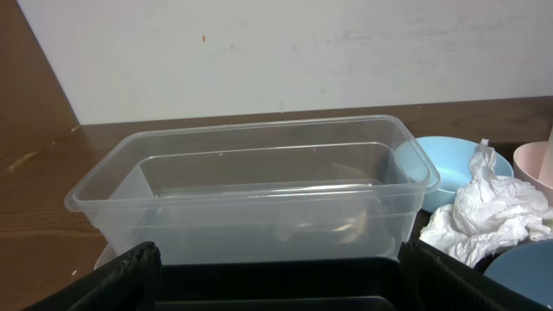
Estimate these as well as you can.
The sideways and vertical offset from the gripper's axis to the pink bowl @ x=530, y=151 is 30.3 cm right and 6.9 cm down.
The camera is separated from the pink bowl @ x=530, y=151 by 33.3 cm.
